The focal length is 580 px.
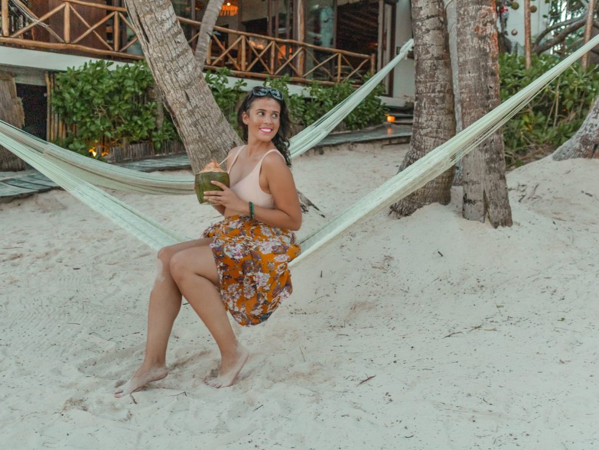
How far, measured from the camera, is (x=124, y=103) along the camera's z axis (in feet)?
17.0

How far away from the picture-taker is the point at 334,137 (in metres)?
6.41

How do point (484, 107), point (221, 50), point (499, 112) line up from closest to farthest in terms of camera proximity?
1. point (499, 112)
2. point (484, 107)
3. point (221, 50)

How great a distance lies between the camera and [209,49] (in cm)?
666

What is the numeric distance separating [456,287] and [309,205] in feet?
3.78

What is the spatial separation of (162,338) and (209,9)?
3.50 metres

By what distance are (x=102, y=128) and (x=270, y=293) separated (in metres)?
3.71

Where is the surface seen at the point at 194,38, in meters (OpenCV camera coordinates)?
(-1.22, -2.16, 6.76)

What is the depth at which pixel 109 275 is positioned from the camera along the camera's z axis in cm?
313

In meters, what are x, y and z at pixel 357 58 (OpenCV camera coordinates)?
(0.92, -2.66, 9.34)

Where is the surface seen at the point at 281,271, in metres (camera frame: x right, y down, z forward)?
(-0.06, 0.15, 1.90)

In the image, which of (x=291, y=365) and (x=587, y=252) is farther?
(x=587, y=252)

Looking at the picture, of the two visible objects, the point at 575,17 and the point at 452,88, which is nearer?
the point at 452,88

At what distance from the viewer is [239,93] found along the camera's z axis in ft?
20.3

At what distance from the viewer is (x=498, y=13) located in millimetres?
7723

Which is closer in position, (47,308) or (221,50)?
(47,308)

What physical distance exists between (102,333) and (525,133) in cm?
376

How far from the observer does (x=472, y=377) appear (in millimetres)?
1808

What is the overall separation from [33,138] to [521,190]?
2.73m

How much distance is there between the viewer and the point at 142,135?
523cm

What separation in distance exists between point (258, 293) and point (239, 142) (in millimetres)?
1347

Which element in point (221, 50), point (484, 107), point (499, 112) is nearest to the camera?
point (499, 112)

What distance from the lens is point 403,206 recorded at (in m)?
2.94
